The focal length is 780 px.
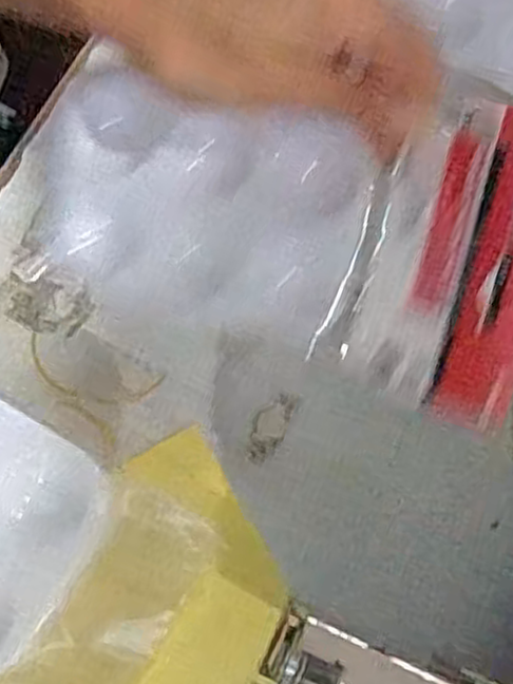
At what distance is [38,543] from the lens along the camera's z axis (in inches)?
11.09

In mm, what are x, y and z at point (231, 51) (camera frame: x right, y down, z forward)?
(-8, -97, 257)

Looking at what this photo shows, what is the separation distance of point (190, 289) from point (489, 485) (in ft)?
0.490

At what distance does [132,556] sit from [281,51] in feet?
0.660

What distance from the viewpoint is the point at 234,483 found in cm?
32.7

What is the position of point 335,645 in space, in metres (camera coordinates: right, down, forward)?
(0.020, 0.077, 0.204)

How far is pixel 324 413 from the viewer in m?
0.332

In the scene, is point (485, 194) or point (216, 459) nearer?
point (485, 194)

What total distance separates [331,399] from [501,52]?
17.1cm

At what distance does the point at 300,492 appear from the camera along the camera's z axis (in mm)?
328

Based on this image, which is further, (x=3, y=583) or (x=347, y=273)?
(x=347, y=273)

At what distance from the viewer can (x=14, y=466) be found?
287 mm

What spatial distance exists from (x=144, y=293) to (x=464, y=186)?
0.461 ft

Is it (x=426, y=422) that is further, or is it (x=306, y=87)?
(x=426, y=422)

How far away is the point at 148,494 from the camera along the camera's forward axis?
12.84 inches

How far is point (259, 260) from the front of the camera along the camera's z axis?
316 mm

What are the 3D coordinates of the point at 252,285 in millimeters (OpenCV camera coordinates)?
(-1, -23, 321)

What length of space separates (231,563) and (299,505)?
35 mm

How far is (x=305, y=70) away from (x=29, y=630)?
0.695ft

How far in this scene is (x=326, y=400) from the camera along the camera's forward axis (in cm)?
33.2

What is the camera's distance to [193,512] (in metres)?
0.324
